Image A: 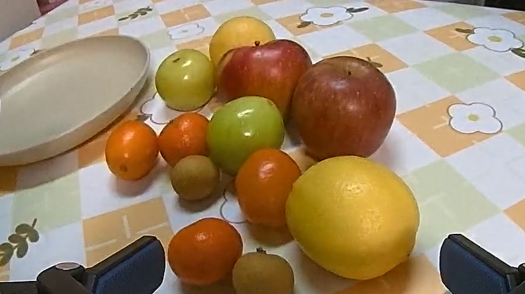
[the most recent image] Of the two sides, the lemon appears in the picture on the right.
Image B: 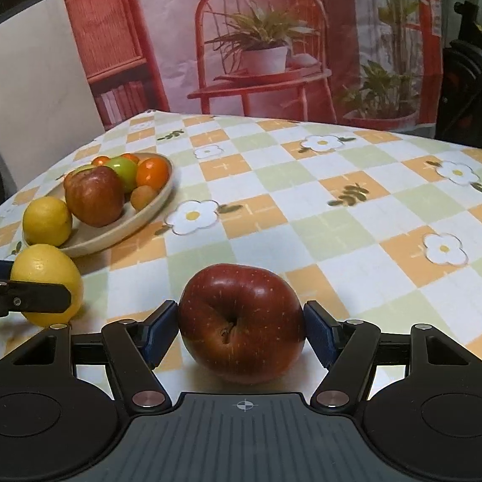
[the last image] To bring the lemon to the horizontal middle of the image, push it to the right.
